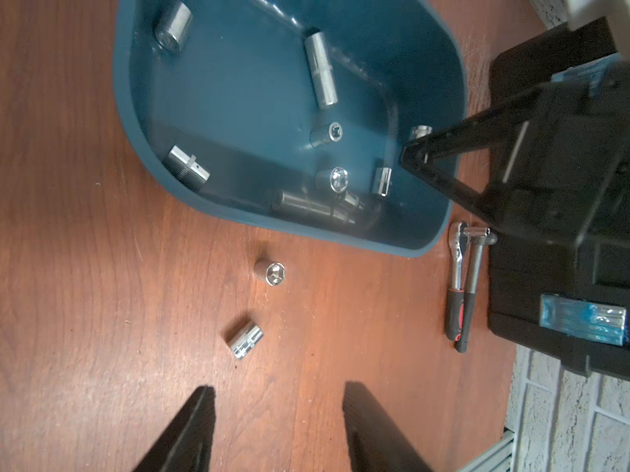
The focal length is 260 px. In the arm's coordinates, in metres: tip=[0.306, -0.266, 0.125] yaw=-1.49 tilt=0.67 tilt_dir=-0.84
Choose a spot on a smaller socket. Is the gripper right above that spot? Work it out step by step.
Smaller socket: pixel (328, 133)
Where the gripper would land: (200, 302)
Offset right in the picture ≈ 0.094 m
Offset up in the picture ≈ 0.117 m
Picture right, in the arm's axes = (cos(yaw), sin(yaw)) = (cos(-1.49), sin(-1.49)) = (0.081, -0.997)
Picture up, in the arm's axes = (-sin(yaw), cos(yaw)) = (0.997, 0.081)
Move = offset right × picture right + offset up × picture up = 0.094 × (0.081, -0.997) + 0.117 × (0.997, 0.081) = (0.124, -0.084) m
New position = tip + move = (0.306, -0.266) + (0.124, -0.084) = (0.430, -0.350) m
Length of the move = √(0.124² + (-0.084)²) = 0.150 m
Lined up (within 0.02 m)? 0.150 ≥ 0.02, so no
